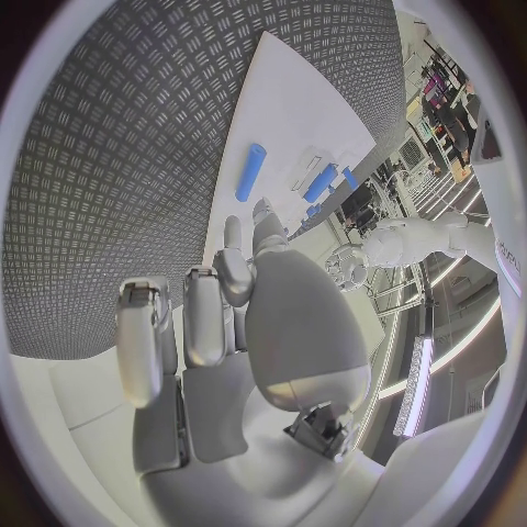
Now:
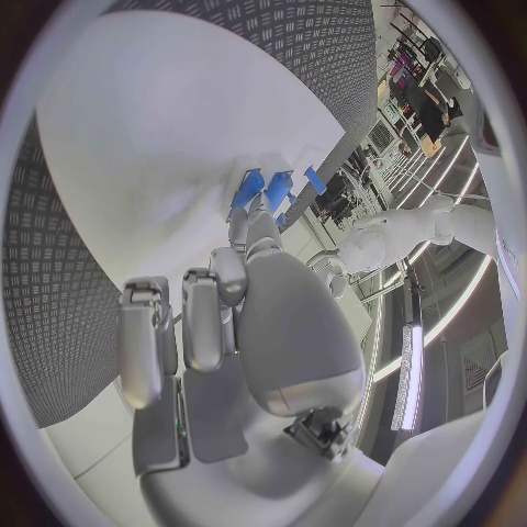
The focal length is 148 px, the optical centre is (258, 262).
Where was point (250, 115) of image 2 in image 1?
[322, 124]
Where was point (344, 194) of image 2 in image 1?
[370, 205]
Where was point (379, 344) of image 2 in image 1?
[389, 359]
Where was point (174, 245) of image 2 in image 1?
[255, 195]
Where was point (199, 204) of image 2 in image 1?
[281, 170]
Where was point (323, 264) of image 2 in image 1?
[347, 254]
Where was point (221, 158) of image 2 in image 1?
[302, 144]
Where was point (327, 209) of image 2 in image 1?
[353, 218]
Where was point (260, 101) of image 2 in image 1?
[329, 117]
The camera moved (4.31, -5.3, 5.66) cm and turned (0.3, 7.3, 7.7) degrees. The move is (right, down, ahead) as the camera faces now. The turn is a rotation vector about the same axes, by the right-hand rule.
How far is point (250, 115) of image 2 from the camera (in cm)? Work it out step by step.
In image 1: (322, 124)
Lens distortion: too large to triangulate
Depth by eye ~ 8.1 cm
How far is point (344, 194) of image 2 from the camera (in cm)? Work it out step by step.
In image 1: (370, 205)
Lens distortion: too large to triangulate
Depth by eye ~ 155.8 cm
